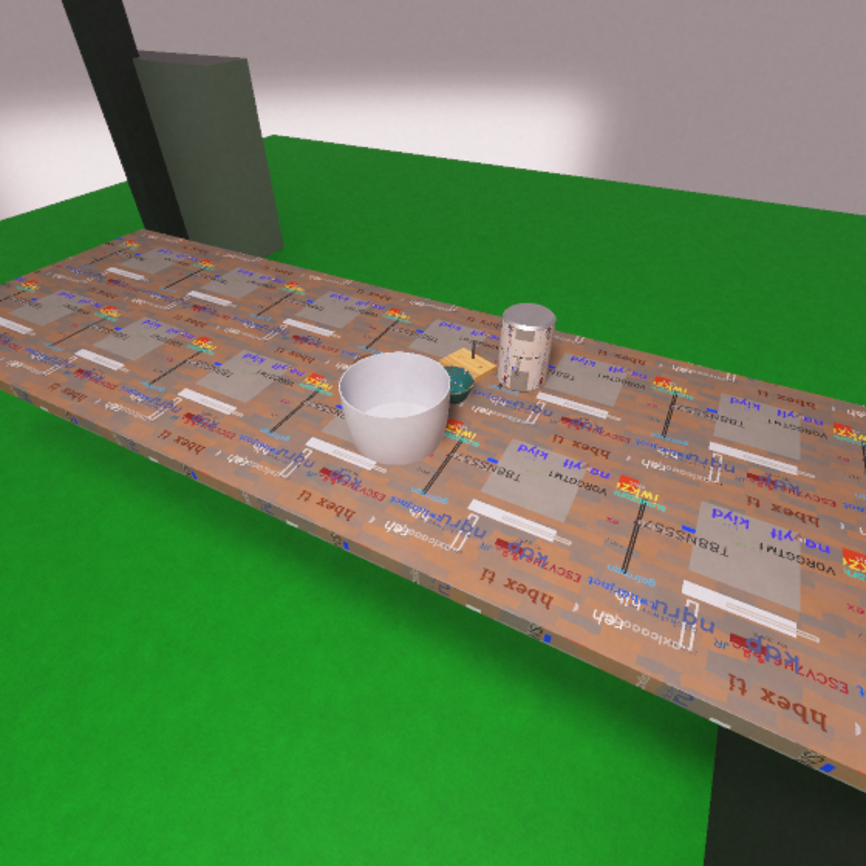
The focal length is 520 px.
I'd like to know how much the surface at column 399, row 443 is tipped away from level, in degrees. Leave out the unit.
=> 85
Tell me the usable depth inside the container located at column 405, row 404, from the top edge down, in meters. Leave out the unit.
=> 0.079
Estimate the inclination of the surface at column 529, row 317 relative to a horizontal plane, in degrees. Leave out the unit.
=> 0
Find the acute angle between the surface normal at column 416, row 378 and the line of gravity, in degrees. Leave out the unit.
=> 86
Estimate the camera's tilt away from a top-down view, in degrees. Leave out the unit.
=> 48
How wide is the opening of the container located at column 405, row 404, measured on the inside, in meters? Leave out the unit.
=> 0.136
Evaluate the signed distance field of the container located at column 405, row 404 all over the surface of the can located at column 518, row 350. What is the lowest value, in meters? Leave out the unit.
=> 0.114
